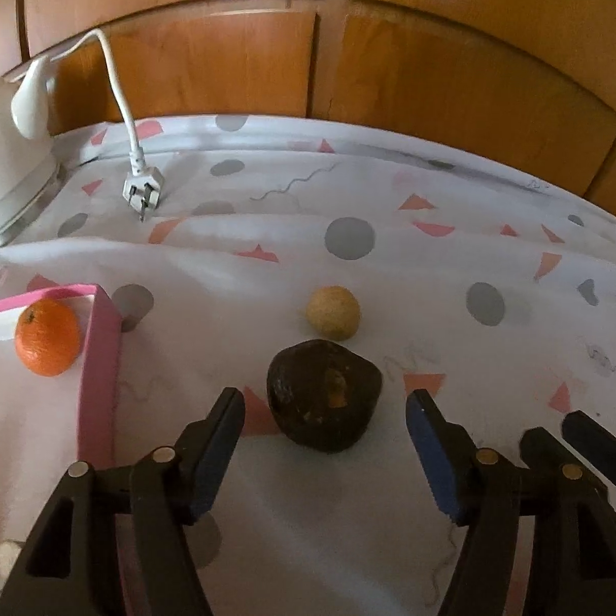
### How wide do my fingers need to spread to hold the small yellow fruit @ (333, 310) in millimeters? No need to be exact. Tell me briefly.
Somewhere near 29 millimetres.

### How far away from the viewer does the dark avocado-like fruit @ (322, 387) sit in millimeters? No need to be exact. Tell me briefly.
Roughly 118 millimetres from the viewpoint.

